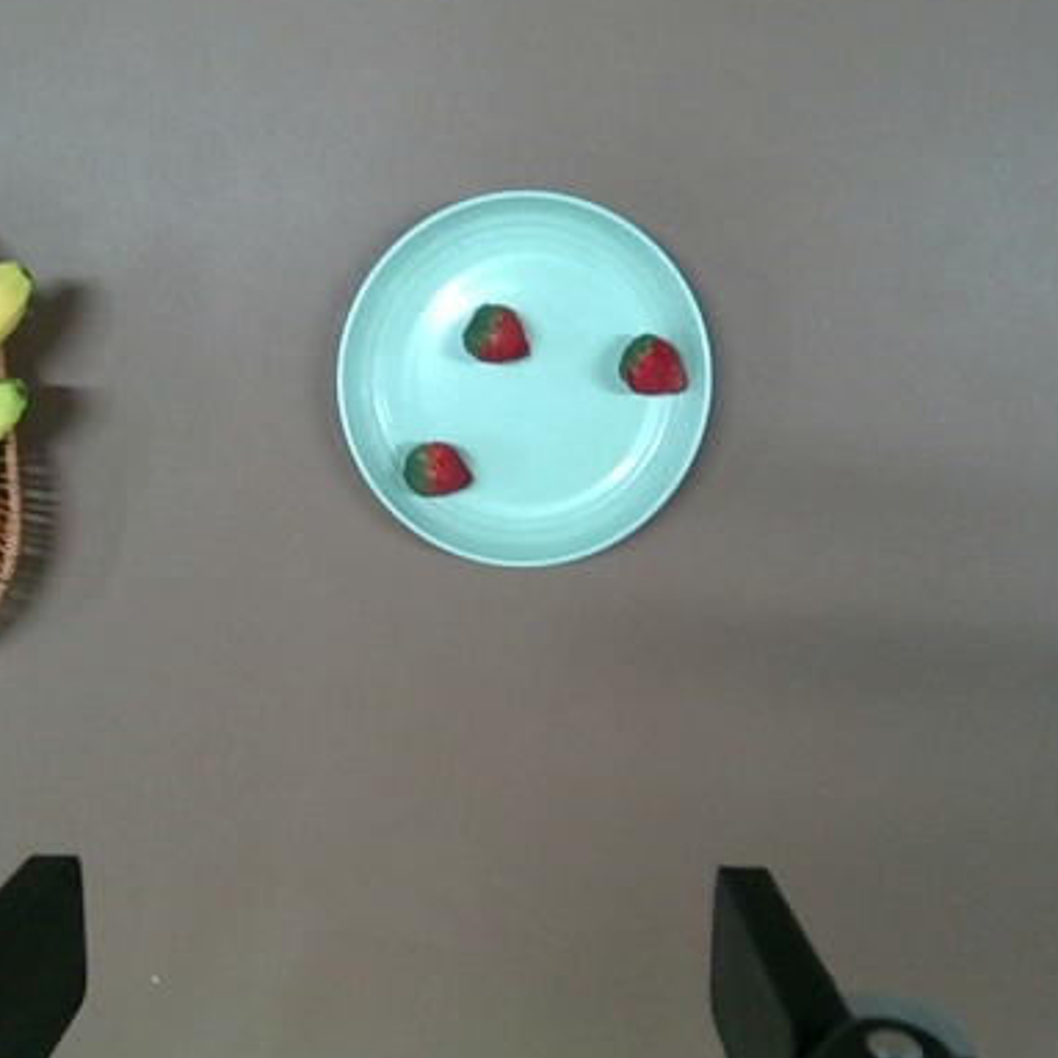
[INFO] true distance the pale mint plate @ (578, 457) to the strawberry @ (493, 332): 8.5 cm
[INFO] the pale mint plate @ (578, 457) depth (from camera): 59.1 cm
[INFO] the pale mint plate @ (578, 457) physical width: 19.9 cm
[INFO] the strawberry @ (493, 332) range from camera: 56.1 cm
